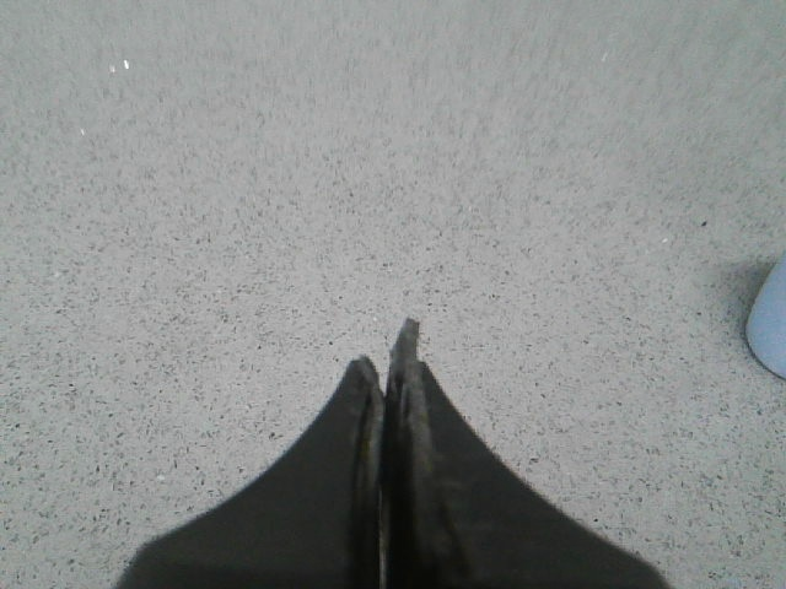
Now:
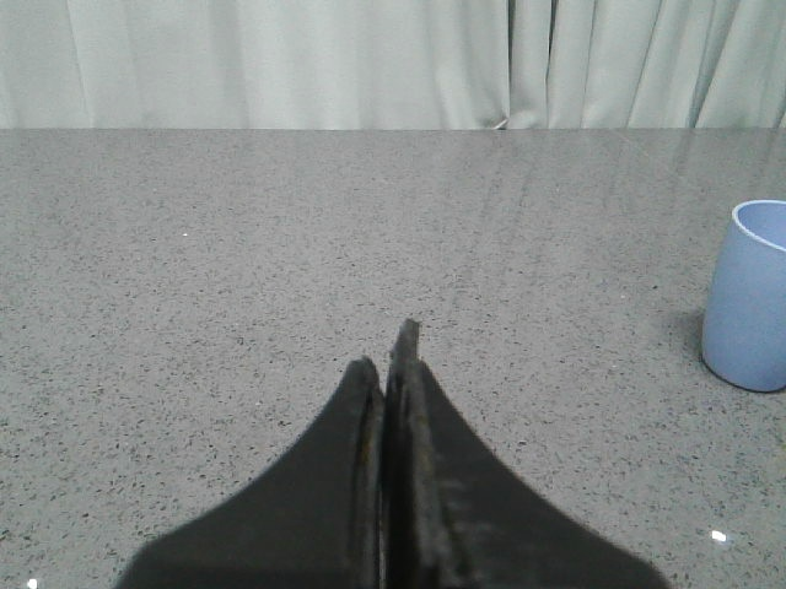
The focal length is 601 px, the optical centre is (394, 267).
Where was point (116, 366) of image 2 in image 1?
[87, 356]
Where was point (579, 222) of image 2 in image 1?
[623, 118]
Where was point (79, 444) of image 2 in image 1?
[57, 468]
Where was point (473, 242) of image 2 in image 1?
[494, 154]
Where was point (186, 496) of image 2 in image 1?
hidden
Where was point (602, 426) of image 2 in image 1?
[622, 435]
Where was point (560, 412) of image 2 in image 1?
[578, 417]
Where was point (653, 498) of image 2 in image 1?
[668, 533]
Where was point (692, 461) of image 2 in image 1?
[715, 483]
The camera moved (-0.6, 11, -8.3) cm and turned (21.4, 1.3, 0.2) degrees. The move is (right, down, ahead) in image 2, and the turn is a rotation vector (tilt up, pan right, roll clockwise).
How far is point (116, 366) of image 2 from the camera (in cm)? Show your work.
Same point in image 1: (87, 356)
Lens distortion: small
Corrected for the turn = (87, 356) rotated by (-21.4, -1.3, -0.2) degrees = (25, 616)
Shift in y = 616 - 366 = 250 px
Pixels from centre = 616 - 267 = 349 px
Depth = (focal length * move down - pixels from centre * move ahead) / shift = (601 * 11 - 349 * (-8.3)) / 250 = (6611 - (-2896.7)) / 250 = 9507.7 / 250 = 38.0 cm
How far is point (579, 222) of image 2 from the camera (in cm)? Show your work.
Same point in image 1: (623, 118)
Lens distortion: small
Corrected for the turn = (623, 118) rotated by (-21.4, -1.3, -0.2) degrees = (603, 345)
Shift in y = 345 - 222 = 123 px
Pixels from centre = 345 - 267 = 78 px
Depth = (focal length * move down - pixels from centre * move ahead) / shift = (601 * 11 - 78 * (-8.3)) / 123 = (6611 - (-647.4)) / 123 = 7258.4 / 123 = 59.0 cm
